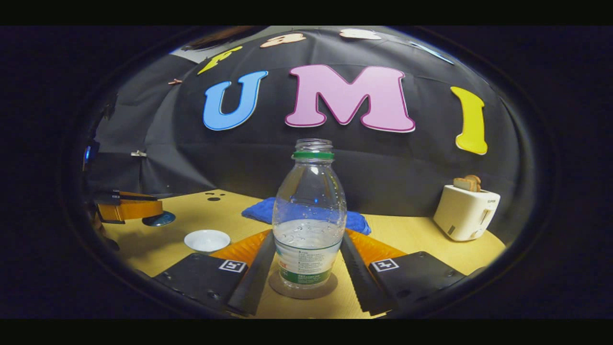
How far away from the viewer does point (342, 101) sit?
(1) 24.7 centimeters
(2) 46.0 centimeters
(2) 46.0 centimeters
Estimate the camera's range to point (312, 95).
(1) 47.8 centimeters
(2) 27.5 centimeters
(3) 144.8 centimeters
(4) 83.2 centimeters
(1) 47.8 centimeters
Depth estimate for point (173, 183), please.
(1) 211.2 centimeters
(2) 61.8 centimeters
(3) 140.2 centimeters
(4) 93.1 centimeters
(2) 61.8 centimeters
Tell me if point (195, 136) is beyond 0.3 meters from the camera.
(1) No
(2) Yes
(2) Yes
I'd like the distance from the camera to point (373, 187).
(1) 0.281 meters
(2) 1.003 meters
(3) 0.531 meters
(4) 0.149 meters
(3) 0.531 meters
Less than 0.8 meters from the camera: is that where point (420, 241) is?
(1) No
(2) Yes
(2) Yes
